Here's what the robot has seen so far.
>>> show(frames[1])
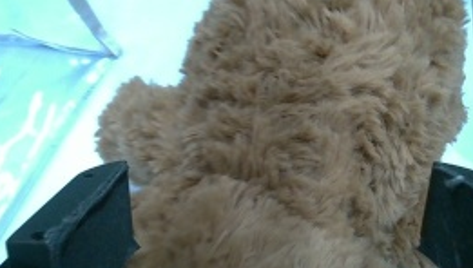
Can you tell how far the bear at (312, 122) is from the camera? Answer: 125 mm.
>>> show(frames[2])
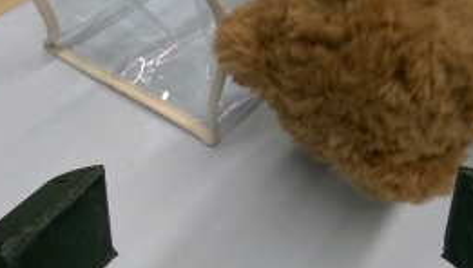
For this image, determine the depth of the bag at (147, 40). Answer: 375 mm.
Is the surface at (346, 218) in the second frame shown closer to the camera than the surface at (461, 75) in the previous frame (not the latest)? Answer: No.
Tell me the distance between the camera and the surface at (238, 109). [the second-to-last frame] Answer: 131 mm.
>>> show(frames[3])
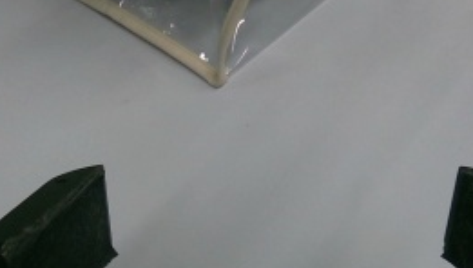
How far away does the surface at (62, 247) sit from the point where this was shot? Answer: 74 mm.
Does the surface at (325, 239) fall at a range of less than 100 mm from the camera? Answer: No.
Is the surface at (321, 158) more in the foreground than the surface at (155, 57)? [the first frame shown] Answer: Yes.
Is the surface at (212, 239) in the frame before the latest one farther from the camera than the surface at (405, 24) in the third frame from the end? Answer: Yes.
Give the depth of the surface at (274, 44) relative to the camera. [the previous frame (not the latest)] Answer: 206 mm.
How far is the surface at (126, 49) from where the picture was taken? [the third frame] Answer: 287 mm.
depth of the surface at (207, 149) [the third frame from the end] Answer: 130 mm.
